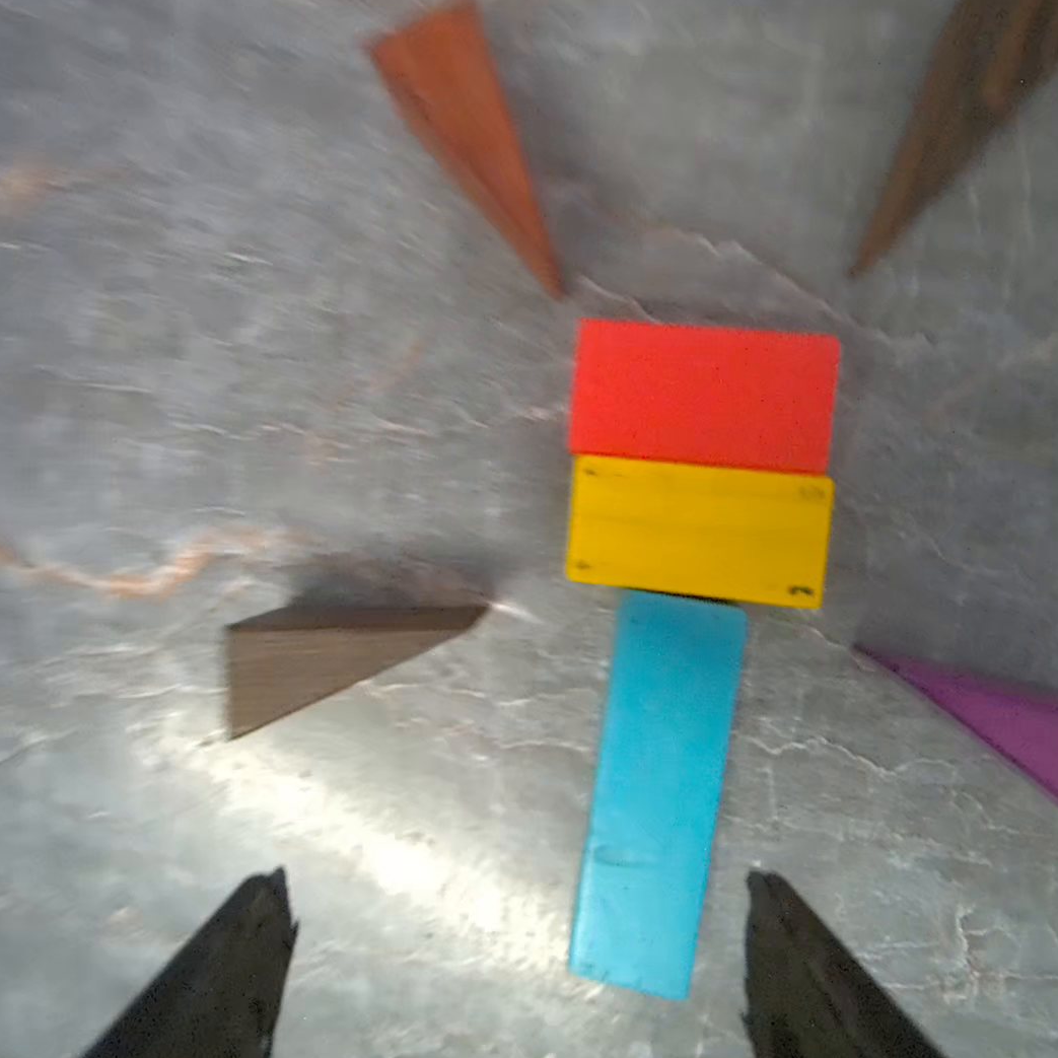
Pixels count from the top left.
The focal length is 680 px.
The overall length of the yellow brick seen at x=693, y=531 works out to six centimetres.
